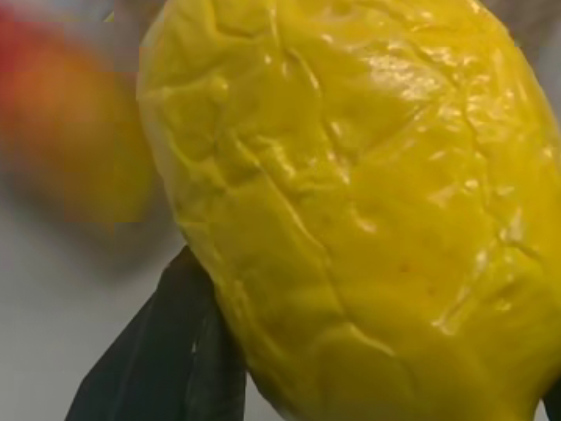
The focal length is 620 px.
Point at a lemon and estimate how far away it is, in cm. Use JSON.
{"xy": [374, 190], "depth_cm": 6.4}
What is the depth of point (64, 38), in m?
0.207
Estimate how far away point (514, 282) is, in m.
0.063
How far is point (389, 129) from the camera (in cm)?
6.5
